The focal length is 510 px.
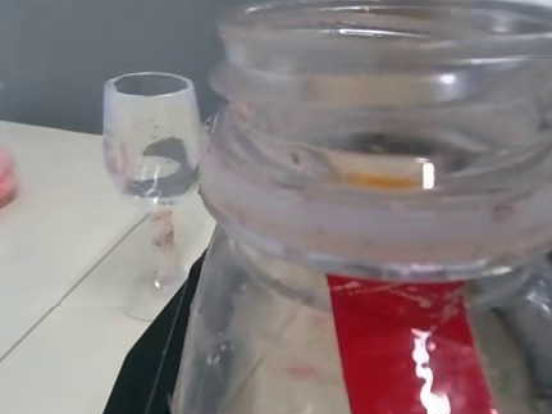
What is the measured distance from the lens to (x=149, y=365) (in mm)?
69

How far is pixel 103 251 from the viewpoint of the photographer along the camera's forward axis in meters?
0.464

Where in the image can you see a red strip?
(416, 389)

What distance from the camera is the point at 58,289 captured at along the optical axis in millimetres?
418

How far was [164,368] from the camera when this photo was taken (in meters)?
0.068

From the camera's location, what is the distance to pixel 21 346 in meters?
0.363

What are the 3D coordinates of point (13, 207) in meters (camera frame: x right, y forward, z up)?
(-0.272, 0.540, 0.000)

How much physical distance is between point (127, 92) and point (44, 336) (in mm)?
184

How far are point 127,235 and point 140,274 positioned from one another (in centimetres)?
6.8

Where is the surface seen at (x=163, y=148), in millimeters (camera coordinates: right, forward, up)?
(-74, 340, 39)

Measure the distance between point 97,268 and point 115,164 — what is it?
137 millimetres

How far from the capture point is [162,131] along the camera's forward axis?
13.21 inches

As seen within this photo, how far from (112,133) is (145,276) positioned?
14.6 centimetres

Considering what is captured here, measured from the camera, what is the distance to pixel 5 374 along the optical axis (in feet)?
1.113

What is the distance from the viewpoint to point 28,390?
329mm
